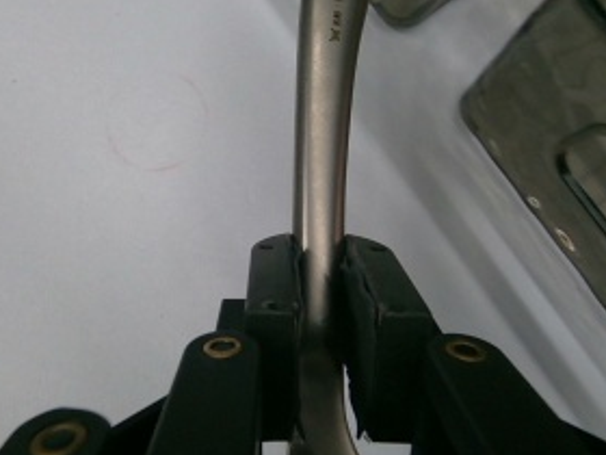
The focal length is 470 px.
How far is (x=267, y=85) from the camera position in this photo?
17.8 centimetres

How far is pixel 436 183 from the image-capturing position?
17.4cm

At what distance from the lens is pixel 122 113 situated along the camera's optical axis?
0.579 feet

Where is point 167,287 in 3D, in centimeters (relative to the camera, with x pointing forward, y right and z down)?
(16.8, -5.0, 2.2)

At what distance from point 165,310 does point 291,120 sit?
0.084 meters

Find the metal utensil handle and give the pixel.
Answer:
(321, 118)

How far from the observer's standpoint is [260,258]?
0.085m

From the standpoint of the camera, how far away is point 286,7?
182mm

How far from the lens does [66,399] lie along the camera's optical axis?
0.163m

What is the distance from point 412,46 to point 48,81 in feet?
0.461

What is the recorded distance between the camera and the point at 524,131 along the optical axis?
149 mm

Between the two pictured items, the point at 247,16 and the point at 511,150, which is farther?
the point at 247,16

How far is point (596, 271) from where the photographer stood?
160 millimetres

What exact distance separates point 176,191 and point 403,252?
0.086 meters

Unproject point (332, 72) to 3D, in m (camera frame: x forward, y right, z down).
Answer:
(0.084, 0.005, -0.027)

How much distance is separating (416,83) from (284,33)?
0.053 metres
